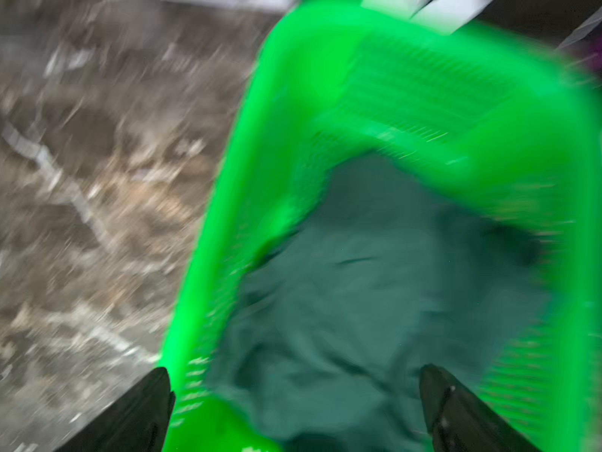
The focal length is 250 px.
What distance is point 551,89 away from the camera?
197 millimetres

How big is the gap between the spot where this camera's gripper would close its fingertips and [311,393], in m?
0.169

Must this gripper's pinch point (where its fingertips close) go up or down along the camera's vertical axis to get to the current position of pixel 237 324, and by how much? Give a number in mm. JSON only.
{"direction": "down", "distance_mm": 31}

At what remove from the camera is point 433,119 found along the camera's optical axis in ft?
0.842

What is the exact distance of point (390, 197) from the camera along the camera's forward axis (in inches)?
10.53

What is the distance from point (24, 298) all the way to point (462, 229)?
43.4 centimetres

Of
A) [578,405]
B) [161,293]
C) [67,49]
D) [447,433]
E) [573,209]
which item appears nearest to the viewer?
[447,433]

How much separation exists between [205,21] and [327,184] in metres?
0.233

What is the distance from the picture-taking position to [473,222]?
264 millimetres

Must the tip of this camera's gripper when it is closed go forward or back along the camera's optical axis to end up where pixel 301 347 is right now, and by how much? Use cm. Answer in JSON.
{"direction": "forward", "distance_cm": 14.4}

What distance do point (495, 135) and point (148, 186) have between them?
1.131 ft

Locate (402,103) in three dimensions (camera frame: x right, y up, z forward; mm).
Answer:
(99, 111, 250)

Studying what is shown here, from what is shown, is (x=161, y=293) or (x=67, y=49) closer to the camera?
(x=161, y=293)

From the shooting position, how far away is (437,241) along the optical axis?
0.256 meters

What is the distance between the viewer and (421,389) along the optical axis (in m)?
0.095

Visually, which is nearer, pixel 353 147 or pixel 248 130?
pixel 248 130

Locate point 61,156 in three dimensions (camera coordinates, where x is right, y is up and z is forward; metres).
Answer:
(-0.250, 0.067, 0.259)

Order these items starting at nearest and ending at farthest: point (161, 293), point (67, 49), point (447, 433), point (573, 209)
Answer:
point (447, 433), point (573, 209), point (161, 293), point (67, 49)

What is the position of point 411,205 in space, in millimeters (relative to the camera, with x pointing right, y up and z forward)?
(115, 20, 266)

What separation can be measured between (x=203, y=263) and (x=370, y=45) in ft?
0.670

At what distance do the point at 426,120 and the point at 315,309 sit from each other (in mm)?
207

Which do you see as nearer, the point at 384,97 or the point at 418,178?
the point at 384,97

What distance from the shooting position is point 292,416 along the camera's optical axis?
0.755ft

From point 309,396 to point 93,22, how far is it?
0.443m

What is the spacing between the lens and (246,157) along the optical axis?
0.570 feet

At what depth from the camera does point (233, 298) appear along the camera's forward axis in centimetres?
22.5

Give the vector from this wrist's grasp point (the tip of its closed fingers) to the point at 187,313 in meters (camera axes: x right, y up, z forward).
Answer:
(-0.071, 0.000, 0.063)
